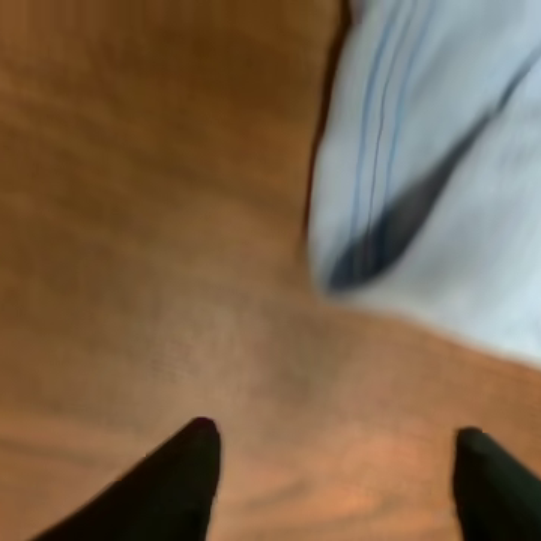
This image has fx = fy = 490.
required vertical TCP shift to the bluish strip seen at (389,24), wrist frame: 2.9 inches up.
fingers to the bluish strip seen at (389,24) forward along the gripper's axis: 2.2 inches.
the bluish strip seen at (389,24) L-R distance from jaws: 0.5 inches right.
